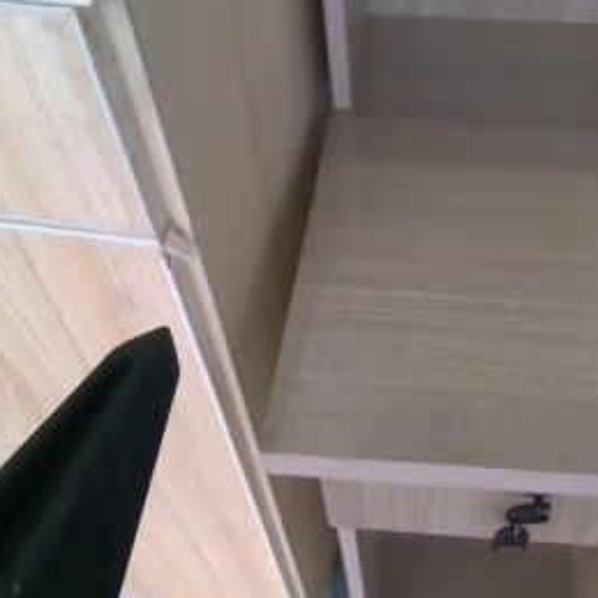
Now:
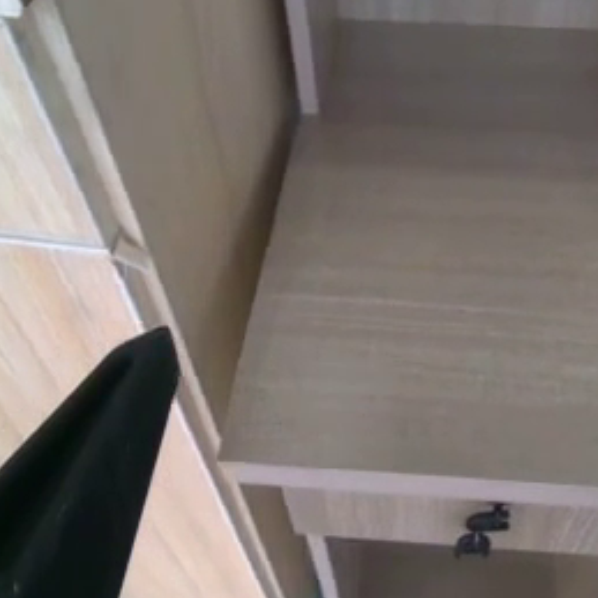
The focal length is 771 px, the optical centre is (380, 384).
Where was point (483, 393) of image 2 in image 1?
[524, 386]
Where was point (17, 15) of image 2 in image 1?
[87, 3]
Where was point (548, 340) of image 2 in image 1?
[586, 334]
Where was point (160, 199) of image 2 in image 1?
[207, 191]
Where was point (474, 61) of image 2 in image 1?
[504, 56]
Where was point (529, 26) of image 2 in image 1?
[558, 21]
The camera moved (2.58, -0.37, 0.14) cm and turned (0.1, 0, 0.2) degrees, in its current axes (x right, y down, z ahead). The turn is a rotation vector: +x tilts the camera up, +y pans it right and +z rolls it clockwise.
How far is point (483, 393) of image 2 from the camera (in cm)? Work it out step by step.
In image 1: (524, 386)
Lens distortion: small
With the camera's turn undone = (524, 386) rotated by (-0.1, 0, -0.2) degrees = (524, 387)
Parallax in x = 524 - 483 = 41 px
Pixels from centre = 524 - 380 = 144 px
Depth = (focal length × move right - pixels from centre × move ahead) / parallax = (771 × 2.58 - 144 × 0.14) / 41 = (1989.18 - 20.16) / 41 = 1969.02 / 41 = 48.0 cm
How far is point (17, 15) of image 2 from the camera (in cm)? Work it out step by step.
In image 1: (87, 3)
Lens distortion: small
With the camera's turn undone = (87, 3) rotated by (-0.1, 0, -0.2) degrees = (86, 6)
Parallax in x = 86 - 17 = 69 px
Pixels from centre = 86 - 380 = -294 px
Depth = (focal length × move right - pixels from centre × move ahead) / parallax = (771 × 2.58 - (-294) × 0.14) / 69 = (1989.18 - (-41.16)) / 69 = 2030.34 / 69 = 29.4 cm
